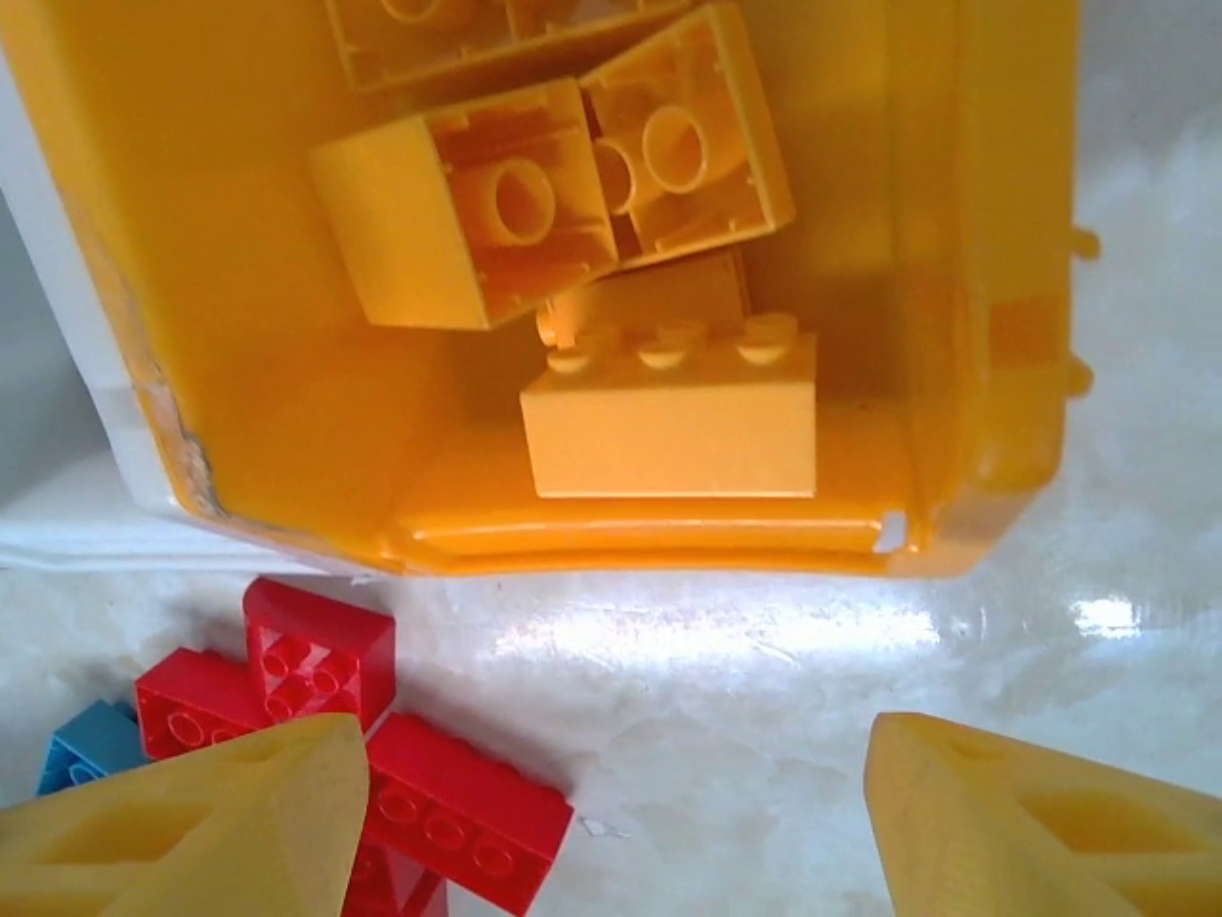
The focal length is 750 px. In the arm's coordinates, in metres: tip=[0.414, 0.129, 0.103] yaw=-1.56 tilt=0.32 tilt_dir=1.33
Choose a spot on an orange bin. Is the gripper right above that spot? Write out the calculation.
Orange bin: pixel (991, 287)
Spot straight below the gripper: (704, 546)
Gap right in the picture: about 0.036 m
Gap up in the picture: about 0.056 m
Picture right, in the arm's axes = (cos(yaw), sin(yaw)) = (cos(-1.56), sin(-1.56)) = (0.011, -1.000)
Picture up, in the arm's axes = (-sin(yaw), cos(yaw)) = (1.000, 0.011)
Move = gap right * picture right + gap up * picture up = 0.036 * (0.011, -1.000) + 0.056 * (1.000, 0.011) = (0.056, -0.035) m
Target = tip + move = (0.414, 0.129) + (0.056, -0.035) = (0.470, 0.094) m
Length of the move = sqrt(0.056^2 + (-0.035)^2) = 0.066 m
Lined up (within 0.02 m)? 0.066 >= 0.02, so no
